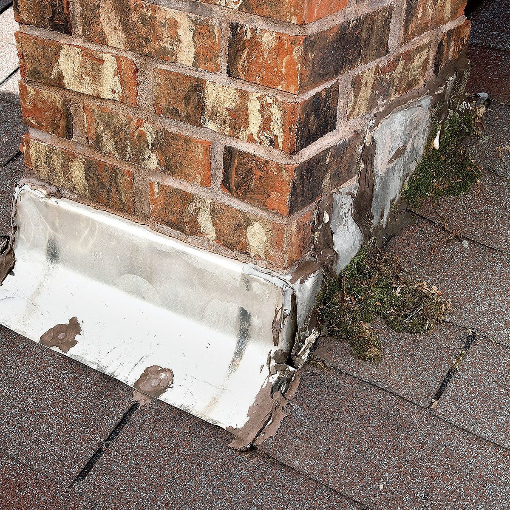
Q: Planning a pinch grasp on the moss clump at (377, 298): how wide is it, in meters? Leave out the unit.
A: 0.19
